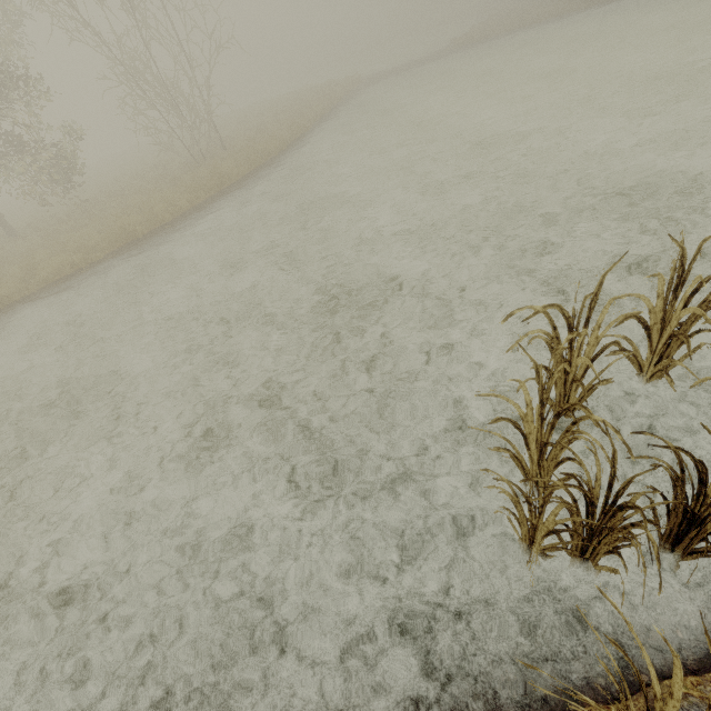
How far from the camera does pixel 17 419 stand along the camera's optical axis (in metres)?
6.39

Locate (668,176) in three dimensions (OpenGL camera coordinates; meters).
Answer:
(5.53, 3.17, -6.29)

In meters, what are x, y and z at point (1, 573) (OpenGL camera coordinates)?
(-4.06, -2.51, -4.08)

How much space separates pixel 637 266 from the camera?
4828 mm

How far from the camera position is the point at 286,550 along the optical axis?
3.36 m

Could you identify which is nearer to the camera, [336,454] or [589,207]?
[336,454]

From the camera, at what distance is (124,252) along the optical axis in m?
11.9

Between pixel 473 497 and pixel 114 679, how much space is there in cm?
341

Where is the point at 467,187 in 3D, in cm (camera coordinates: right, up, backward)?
(263, 396, -836)

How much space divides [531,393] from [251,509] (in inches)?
128

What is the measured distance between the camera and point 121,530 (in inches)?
159

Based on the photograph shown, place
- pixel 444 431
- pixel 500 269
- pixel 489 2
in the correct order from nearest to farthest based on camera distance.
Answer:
pixel 444 431 → pixel 500 269 → pixel 489 2

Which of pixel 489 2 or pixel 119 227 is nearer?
pixel 119 227

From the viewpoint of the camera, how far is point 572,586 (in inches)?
102

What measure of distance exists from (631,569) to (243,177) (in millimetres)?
17124

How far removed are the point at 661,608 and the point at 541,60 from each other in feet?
72.9

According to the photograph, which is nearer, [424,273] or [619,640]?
[619,640]

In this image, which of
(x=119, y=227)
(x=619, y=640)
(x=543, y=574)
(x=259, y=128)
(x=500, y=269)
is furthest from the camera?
(x=259, y=128)

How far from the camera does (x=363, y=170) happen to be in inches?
454

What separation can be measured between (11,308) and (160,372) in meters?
8.73

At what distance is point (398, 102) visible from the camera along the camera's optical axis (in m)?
18.8

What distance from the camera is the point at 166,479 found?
441 centimetres
